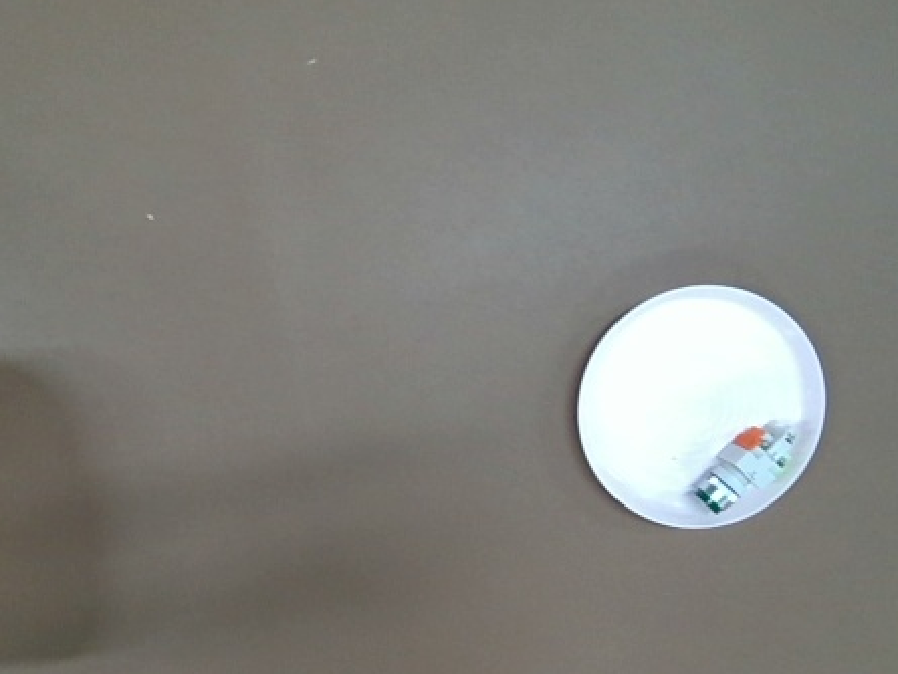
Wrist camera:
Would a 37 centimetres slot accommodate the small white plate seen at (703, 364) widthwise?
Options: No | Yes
Yes
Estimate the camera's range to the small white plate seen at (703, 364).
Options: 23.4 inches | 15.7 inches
23.4 inches
